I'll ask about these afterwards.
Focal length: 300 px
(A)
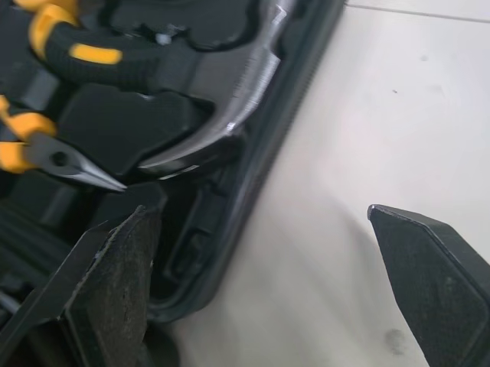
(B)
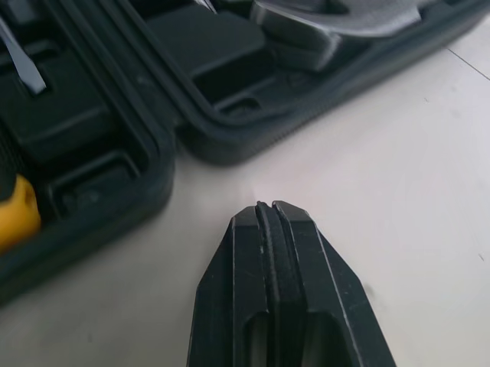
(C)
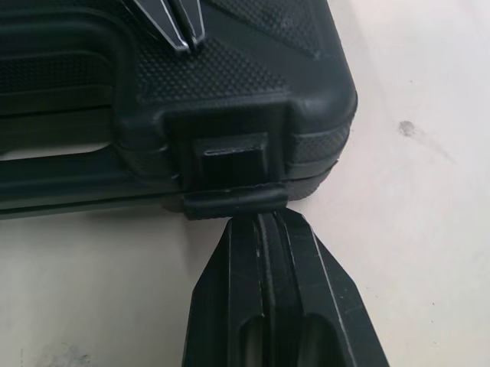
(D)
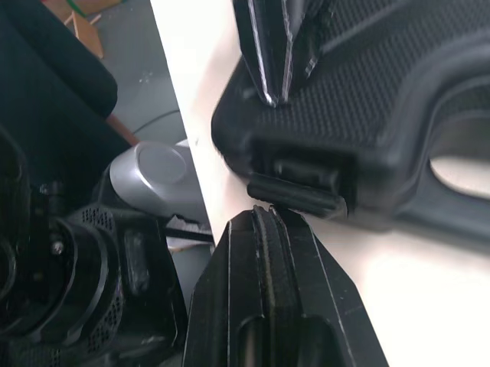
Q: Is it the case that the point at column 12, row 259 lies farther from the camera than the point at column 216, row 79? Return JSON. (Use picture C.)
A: {"answer": true}
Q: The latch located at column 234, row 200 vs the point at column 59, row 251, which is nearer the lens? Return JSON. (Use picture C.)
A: {"answer": "latch located at column 234, row 200"}
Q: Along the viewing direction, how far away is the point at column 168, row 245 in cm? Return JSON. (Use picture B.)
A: {"answer_cm": 10}
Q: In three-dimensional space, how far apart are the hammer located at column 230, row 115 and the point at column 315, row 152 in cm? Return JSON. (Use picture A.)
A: {"answer_cm": 4}
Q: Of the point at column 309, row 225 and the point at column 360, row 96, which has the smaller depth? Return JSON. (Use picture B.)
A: {"answer": "point at column 309, row 225"}
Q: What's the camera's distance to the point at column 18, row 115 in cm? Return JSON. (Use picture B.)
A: {"answer_cm": 9}
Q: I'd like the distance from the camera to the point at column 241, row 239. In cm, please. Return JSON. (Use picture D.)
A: {"answer_cm": 7}
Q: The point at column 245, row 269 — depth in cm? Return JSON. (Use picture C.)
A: {"answer_cm": 6}
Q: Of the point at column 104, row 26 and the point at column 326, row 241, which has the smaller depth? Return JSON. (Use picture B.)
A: {"answer": "point at column 326, row 241"}
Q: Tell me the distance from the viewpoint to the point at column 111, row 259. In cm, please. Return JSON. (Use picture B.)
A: {"answer_cm": 9}
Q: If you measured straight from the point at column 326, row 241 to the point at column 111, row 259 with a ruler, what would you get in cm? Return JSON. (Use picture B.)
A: {"answer_cm": 7}
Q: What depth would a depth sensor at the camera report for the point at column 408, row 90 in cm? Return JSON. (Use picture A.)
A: {"answer_cm": 14}
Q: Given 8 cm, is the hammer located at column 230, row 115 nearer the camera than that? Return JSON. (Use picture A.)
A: {"answer": false}
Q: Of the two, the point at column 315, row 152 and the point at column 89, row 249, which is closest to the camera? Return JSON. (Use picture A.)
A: {"answer": "point at column 89, row 249"}
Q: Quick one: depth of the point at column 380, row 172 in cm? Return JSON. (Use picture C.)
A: {"answer_cm": 13}
